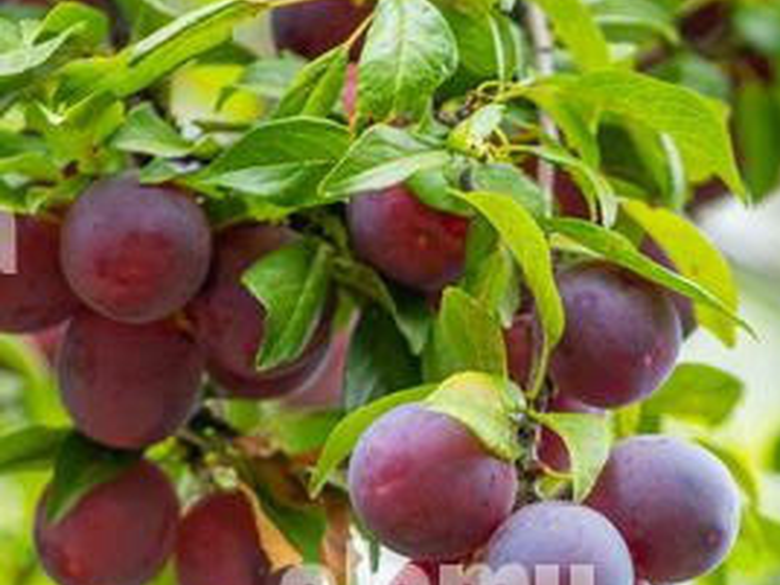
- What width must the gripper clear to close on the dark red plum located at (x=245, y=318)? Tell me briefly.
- Roughly 30 millimeters.
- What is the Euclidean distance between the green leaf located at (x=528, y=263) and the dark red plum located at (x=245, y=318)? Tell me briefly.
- ~85 millimeters
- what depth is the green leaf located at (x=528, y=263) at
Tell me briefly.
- Roughly 735 millimeters from the viewpoint.
